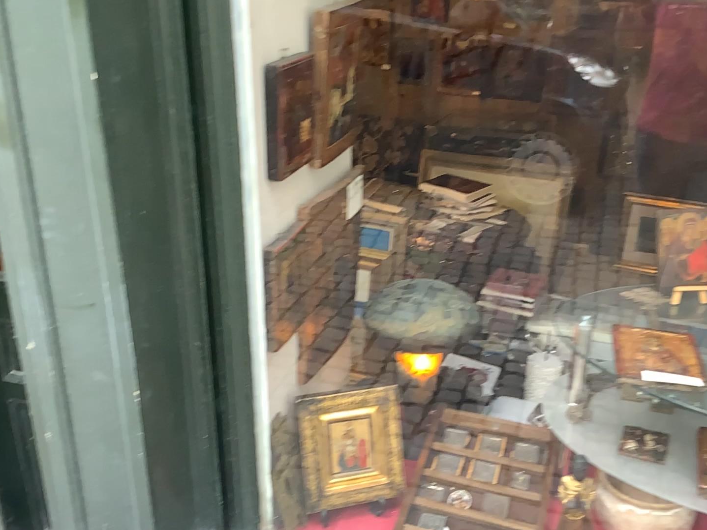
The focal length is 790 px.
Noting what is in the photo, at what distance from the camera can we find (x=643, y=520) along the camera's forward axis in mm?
1359

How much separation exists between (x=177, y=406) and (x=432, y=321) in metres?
0.48

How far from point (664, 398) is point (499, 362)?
31 centimetres

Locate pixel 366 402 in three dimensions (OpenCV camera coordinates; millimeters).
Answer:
(25, 266, 1514)

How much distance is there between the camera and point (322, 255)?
1.39 meters

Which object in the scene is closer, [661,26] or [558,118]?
[661,26]

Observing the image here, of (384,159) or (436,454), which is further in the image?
(436,454)

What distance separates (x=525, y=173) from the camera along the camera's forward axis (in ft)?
3.39

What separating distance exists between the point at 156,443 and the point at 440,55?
0.70m

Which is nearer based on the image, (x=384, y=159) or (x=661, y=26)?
(x=661, y=26)

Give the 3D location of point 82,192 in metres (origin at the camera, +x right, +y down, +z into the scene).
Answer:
(-0.35, -0.09, 1.03)

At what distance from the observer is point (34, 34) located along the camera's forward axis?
97 cm

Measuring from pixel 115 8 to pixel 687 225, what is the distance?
0.76m

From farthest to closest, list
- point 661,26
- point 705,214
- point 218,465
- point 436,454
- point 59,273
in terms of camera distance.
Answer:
point 436,454 → point 218,465 → point 59,273 → point 705,214 → point 661,26

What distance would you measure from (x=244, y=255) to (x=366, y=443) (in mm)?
506

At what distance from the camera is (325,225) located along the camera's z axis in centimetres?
137

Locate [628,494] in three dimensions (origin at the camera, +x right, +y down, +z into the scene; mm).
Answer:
(488, 409, 1380)

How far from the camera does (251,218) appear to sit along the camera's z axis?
119cm

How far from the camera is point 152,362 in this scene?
3.78 ft

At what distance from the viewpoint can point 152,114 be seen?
1062 mm

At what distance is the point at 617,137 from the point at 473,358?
0.39 metres

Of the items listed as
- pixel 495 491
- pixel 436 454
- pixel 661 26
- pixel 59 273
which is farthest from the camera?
pixel 436 454

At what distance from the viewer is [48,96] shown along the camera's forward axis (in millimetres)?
994
